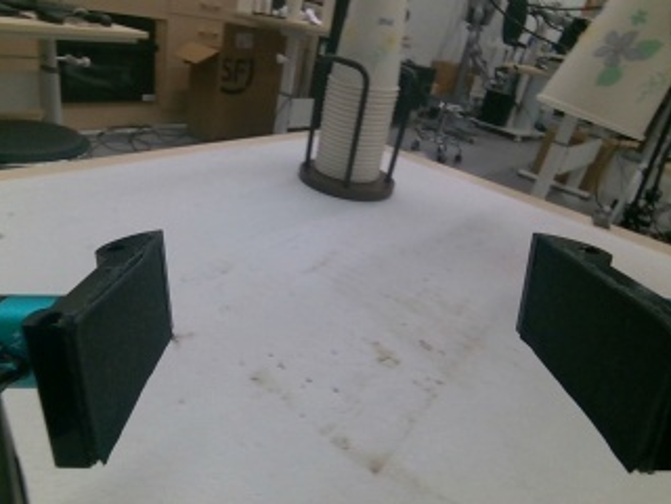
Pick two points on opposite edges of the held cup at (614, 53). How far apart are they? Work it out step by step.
Actual size ≈ 6.0 cm
Edges: (583, 35), (670, 85)
Size in the image = √((670 - 583)² + (85 - 35)²) = 100 px
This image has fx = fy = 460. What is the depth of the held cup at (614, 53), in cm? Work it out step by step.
Distance = focal length × actual size / size in the image = 460 × 6.0 / 100 = 27.6 cm
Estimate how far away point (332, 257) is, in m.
0.35
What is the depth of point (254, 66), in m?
2.64
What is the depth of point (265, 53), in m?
2.65
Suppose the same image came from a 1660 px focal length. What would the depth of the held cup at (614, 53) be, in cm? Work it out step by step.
Distance = focal length × actual size / size in the image = 1660 × 6.0 / 100 = 99.6 cm
